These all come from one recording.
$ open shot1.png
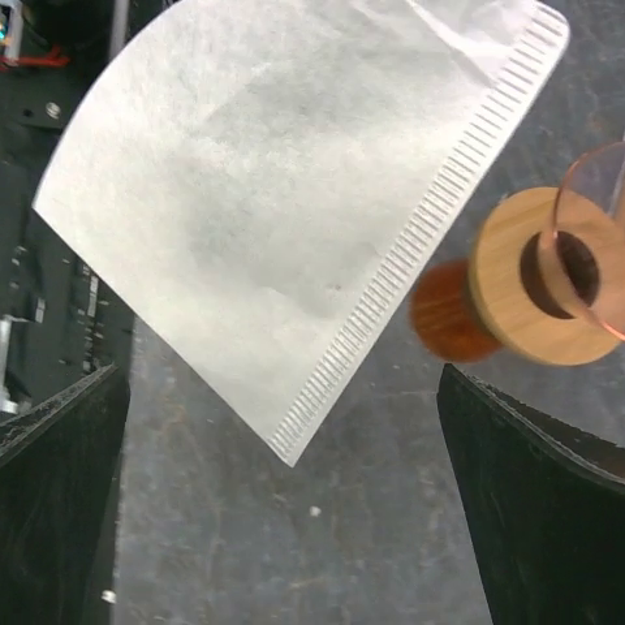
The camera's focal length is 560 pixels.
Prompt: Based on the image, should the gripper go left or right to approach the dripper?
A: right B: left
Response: A: right

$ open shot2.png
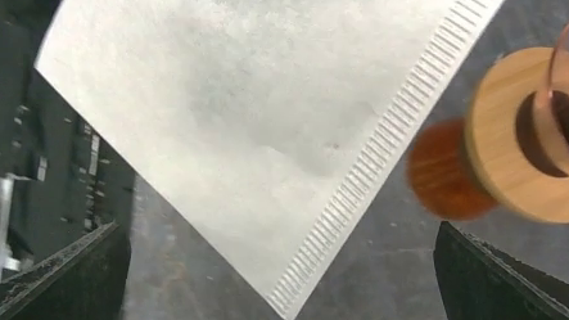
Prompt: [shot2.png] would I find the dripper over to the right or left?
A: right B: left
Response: A: right

